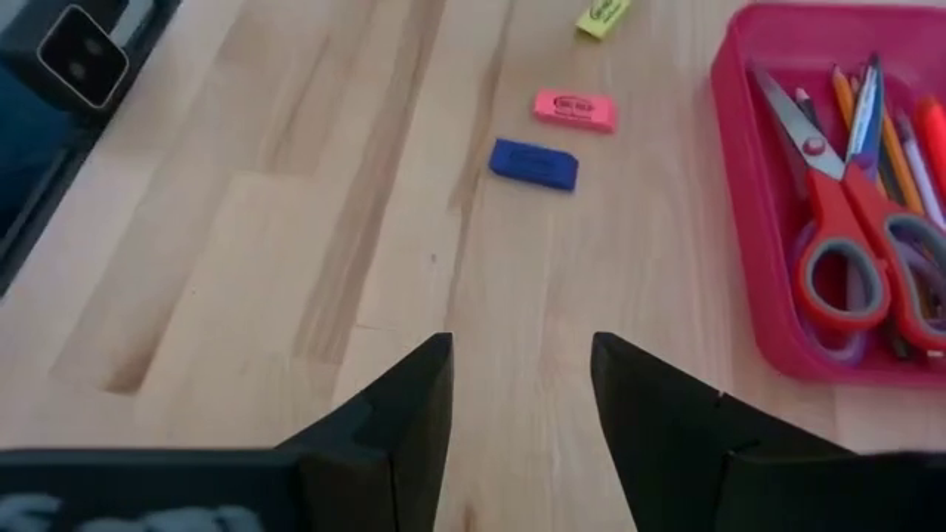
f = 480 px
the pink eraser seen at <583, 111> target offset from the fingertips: right by 53 mm, up by 44 mm, forward by 206 mm
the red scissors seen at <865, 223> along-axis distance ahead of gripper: 131 mm
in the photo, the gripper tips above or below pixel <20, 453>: above
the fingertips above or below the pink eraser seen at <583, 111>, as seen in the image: below
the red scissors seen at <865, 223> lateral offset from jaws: right by 180 mm
